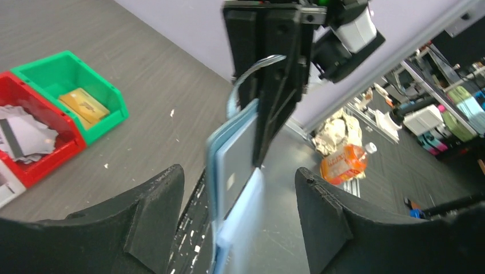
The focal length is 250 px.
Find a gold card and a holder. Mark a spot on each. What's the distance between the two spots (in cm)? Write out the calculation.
Gold card: pixel (84, 105), depth ≈ 54.7 cm
Holder: pixel (233, 171), depth ≈ 16.6 cm
Offset in the image plane ≈ 35.9 cm
Depth offset = 54.7 − 16.6 = 38.1 cm
Straight-line distance = √(offset in the image plane² + depth offset²) = √(35.9² + 38.1²) = 52.3 cm
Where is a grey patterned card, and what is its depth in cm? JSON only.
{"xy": [22, 130], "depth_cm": 45.0}
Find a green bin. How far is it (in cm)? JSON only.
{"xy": [40, 67], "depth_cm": 48.7}
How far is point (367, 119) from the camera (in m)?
1.330
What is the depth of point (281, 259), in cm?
62.9
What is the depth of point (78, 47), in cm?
64.0
